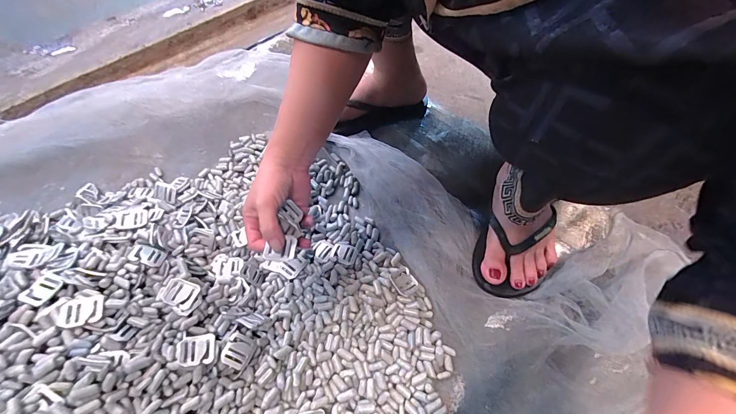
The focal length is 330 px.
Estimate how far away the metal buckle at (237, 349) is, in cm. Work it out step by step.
Edge pixels: (246, 336), (229, 367)
Real size ≈ 4.0 cm
Size in the image = √((246 − 229)² + (367 − 336)²) = 35 px
Depth = focal length × real size / size in the image = 330 × 4.0 / 35 = 37.7 cm
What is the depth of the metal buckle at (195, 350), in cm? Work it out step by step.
Edge pixels: (175, 350), (215, 350)
Real size ≈ 4.2 cm
Size in the image = 215 − 175 = 40 px
Depth = focal length × real size / size in the image = 330 × 4.2 / 40 = 34.6 cm
